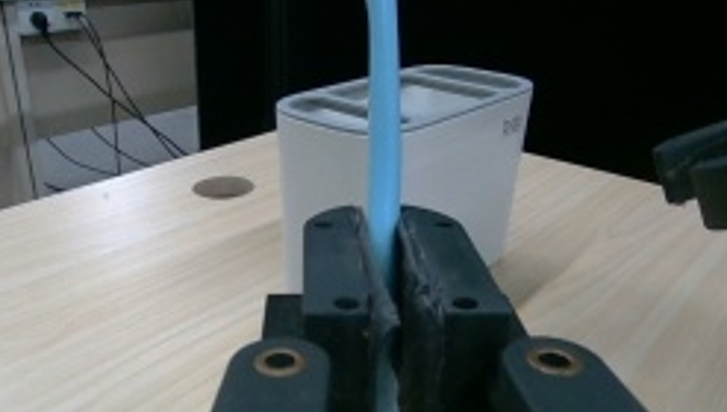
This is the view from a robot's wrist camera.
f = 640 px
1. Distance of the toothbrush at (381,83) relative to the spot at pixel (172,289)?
29.0 centimetres
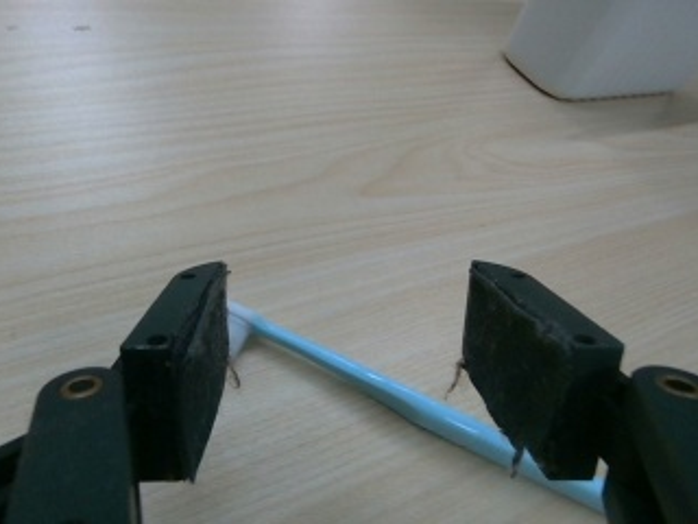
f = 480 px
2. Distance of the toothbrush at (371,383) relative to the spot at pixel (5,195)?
14.5 centimetres
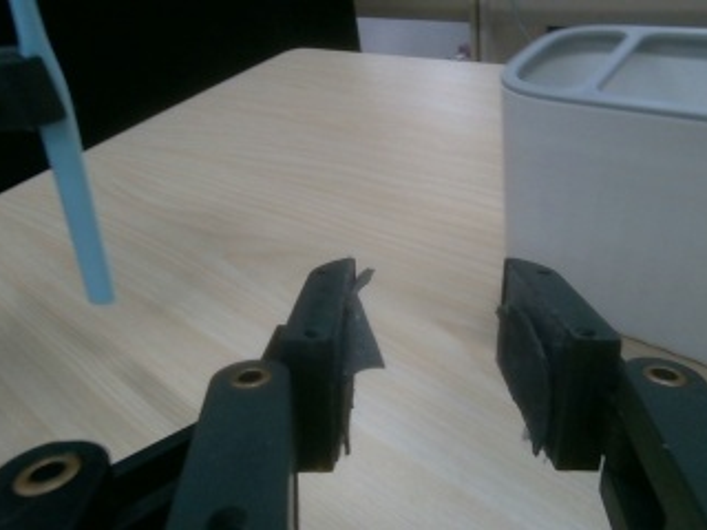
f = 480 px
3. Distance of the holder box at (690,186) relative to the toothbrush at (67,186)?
23.6 centimetres
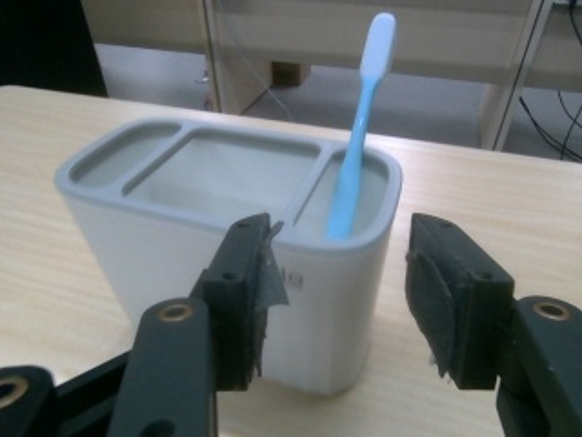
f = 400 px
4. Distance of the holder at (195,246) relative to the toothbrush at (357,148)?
8.3 centimetres
